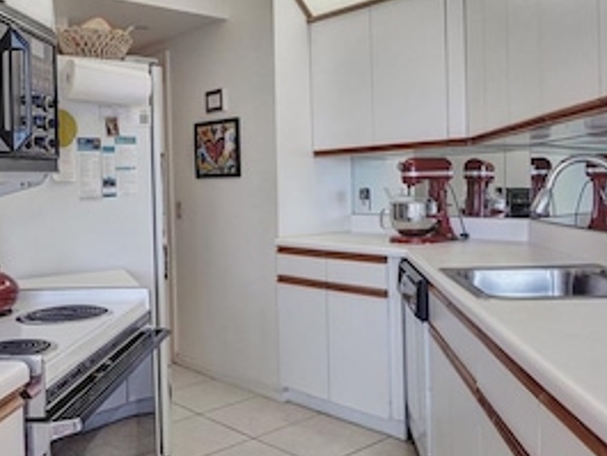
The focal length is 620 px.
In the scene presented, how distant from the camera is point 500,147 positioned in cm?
310

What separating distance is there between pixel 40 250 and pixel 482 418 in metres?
1.75

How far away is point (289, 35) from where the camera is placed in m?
3.52

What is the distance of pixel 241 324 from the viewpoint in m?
3.81

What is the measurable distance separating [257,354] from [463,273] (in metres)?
1.88

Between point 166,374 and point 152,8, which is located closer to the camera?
point 166,374

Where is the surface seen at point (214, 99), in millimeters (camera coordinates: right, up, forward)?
(-570, 823, 3866)

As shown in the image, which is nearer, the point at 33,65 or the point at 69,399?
the point at 69,399

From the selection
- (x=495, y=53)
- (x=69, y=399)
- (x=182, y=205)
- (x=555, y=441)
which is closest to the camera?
(x=555, y=441)

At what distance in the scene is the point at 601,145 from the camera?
2.70 m

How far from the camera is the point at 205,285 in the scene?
4.05 meters

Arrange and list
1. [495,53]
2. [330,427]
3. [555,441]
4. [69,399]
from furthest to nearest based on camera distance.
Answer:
[330,427], [495,53], [69,399], [555,441]

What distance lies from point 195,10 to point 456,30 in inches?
60.6

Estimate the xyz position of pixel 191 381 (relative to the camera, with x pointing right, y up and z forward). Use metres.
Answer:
(-0.71, -0.95, 3.95)

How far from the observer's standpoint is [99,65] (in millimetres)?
2406

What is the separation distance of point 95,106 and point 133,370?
51.7 inches

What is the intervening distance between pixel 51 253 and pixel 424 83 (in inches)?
77.5

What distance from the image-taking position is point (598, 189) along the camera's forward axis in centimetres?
235

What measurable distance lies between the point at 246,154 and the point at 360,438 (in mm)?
1689

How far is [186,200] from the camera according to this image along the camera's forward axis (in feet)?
13.7

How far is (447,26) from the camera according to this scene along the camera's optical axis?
309 cm

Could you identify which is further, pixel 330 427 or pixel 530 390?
pixel 330 427

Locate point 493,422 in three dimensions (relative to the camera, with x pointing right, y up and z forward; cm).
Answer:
(43, -44, 146)
